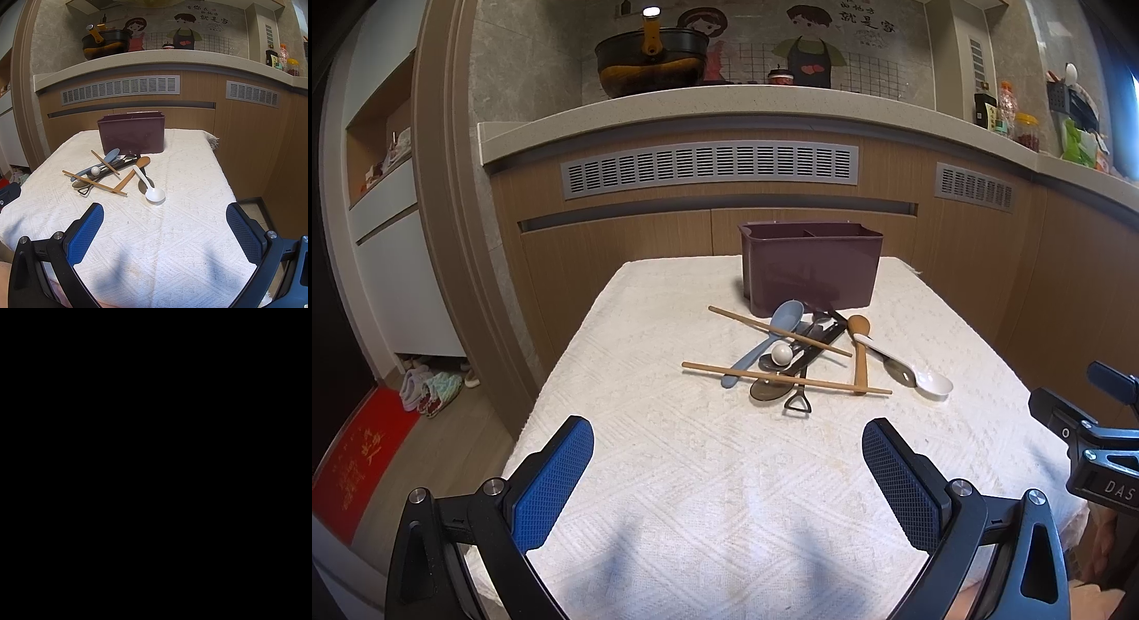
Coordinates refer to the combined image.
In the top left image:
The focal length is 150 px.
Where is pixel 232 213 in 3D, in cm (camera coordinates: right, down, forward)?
(5.7, 4.3, 8.8)

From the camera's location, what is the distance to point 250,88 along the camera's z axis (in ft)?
1.560

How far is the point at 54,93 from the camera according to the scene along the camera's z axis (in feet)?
1.968

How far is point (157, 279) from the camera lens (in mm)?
129

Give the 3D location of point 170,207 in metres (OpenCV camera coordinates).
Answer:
(0.028, 0.093, 0.238)

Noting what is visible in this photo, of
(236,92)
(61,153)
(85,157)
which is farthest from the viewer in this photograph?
(236,92)

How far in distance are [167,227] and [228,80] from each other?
1.885 ft

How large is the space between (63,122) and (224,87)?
0.800m

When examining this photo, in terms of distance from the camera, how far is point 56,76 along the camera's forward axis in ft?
1.746

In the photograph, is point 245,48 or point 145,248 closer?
point 145,248

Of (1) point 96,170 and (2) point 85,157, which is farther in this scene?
(2) point 85,157

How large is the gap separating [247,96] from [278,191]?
1.759 ft

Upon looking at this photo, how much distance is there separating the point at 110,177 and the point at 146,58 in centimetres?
45.3

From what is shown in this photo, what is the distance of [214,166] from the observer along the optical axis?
13.56 inches

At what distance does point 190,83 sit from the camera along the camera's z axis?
52.1 cm

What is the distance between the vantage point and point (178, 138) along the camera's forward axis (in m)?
0.508

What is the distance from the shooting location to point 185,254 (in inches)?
6.24
